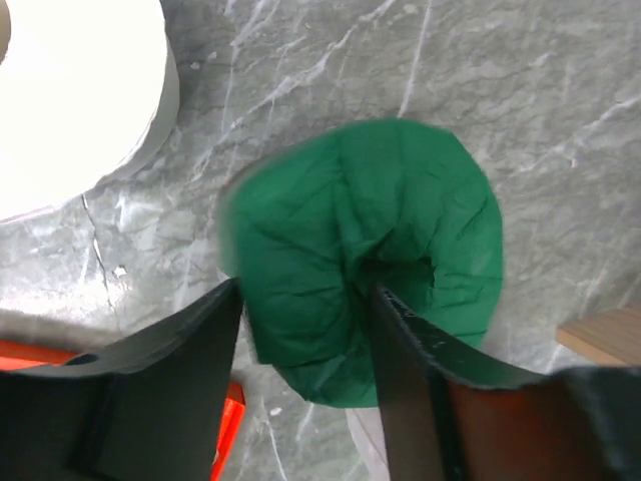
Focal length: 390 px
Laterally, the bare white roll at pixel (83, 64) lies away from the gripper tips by 6 cm to the left.
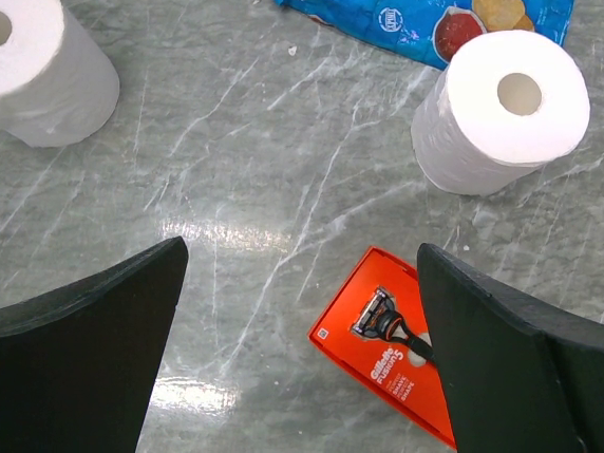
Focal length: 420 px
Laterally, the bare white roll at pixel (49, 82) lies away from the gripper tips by 20 cm to the left.
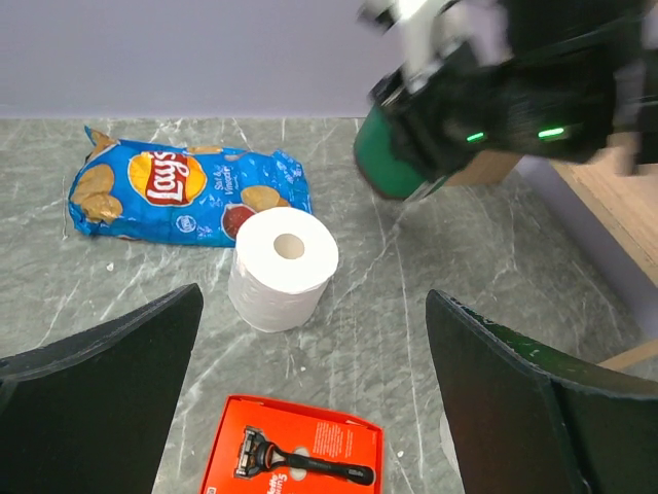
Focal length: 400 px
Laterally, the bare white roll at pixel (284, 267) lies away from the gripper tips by 4 cm to the left.
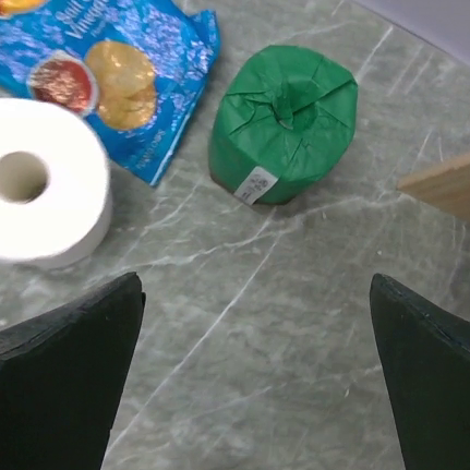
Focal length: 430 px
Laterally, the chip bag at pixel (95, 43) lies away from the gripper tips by 15 cm to the left.
